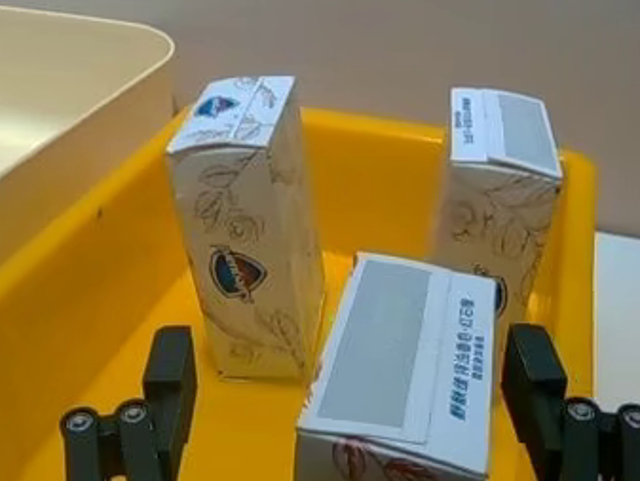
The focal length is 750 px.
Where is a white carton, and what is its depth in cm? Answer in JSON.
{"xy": [236, 156], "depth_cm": 23.4}
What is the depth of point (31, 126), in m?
0.467
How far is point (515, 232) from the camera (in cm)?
23.6
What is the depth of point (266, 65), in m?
0.414
